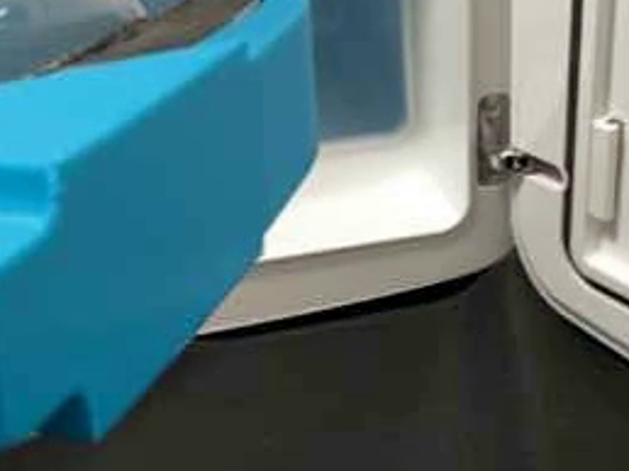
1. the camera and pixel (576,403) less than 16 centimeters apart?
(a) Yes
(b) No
(b)
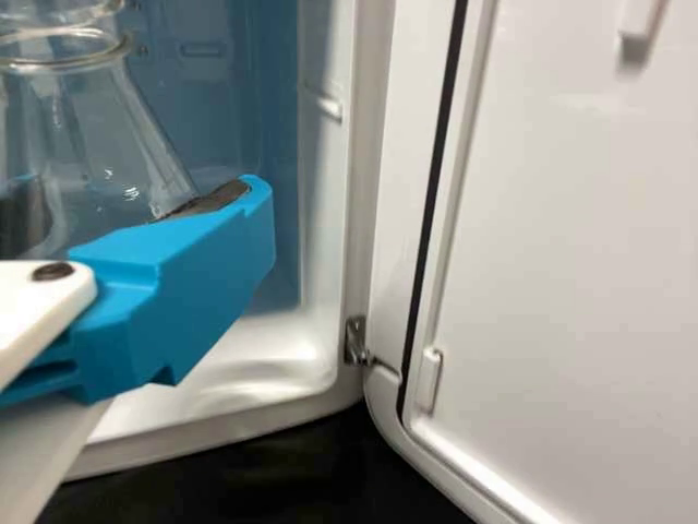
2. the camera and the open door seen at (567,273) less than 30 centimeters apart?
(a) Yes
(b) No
(a)
